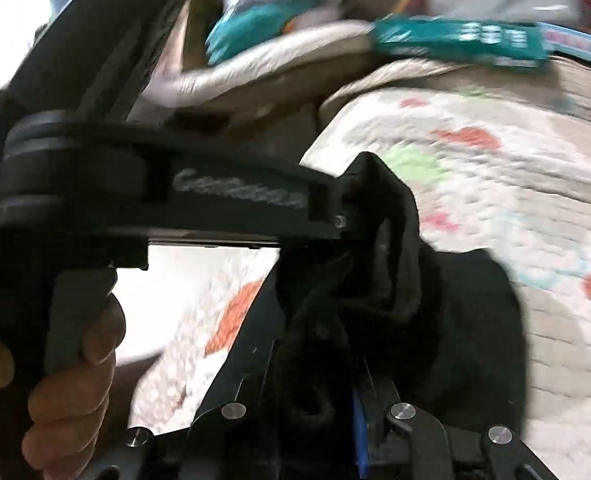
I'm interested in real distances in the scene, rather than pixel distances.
The straight-line distance between pixel 379,64 and pixel 329,231 is 24.0 inches.
Relative to the camera, pixel 329,231 sits at a depth of 2.7 inches.
From the viewpoint of this photo, pixel 242,29 is 22.4 inches away.
In camera coordinates, pixel 510,51 has a depth of 15.1 inches.
In this photo, of pixel 241,111 and pixel 379,64, the more distant one is pixel 241,111.
Pixel 293,21 lies at roughly 23.6 inches from the camera.
Along the camera's viewing axis, pixel 288,178 is 2.5 inches out.
